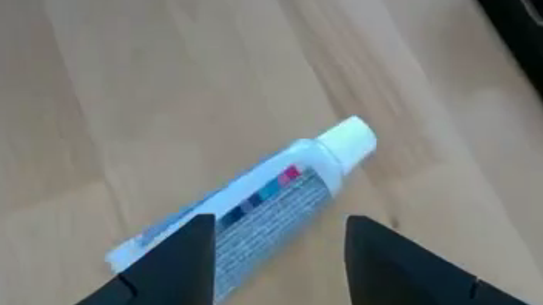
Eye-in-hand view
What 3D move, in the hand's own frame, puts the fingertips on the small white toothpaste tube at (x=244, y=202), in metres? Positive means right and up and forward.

[-0.006, -0.021, 0.060]

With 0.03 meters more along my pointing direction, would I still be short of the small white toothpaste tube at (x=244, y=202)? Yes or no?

yes

